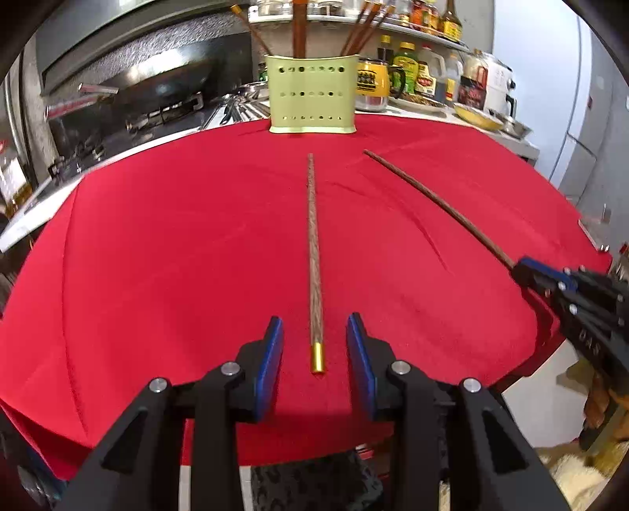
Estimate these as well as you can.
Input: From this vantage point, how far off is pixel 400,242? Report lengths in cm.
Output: 17.9
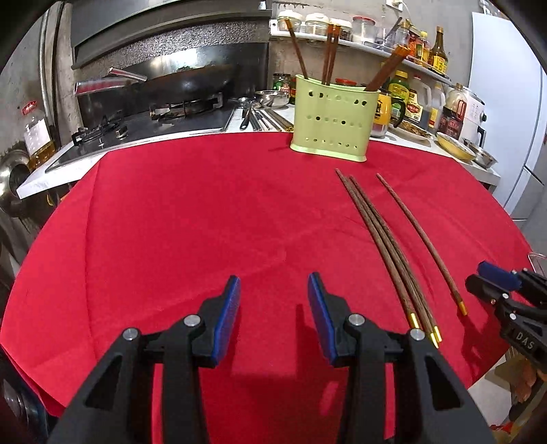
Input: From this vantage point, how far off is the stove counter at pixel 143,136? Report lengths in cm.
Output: 42.8
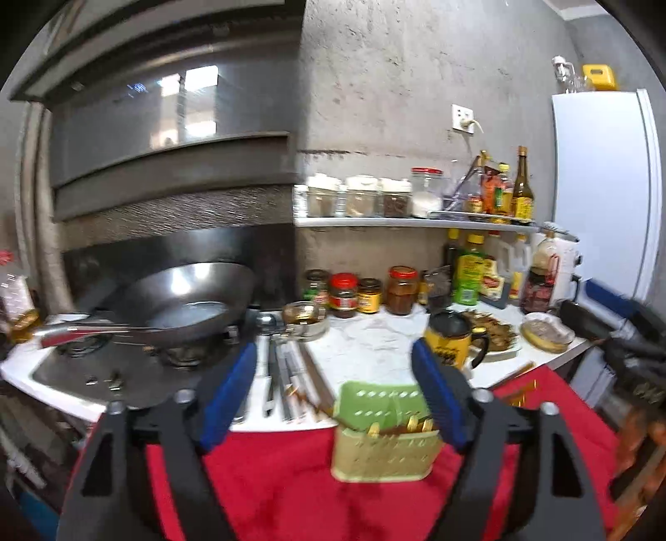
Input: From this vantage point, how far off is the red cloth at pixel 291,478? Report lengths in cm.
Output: 27.8
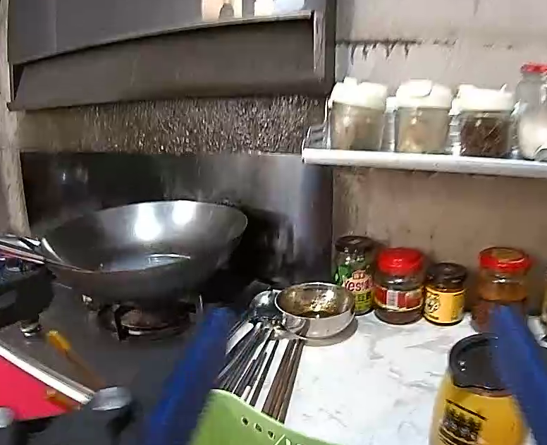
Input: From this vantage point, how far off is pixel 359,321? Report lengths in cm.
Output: 70.9
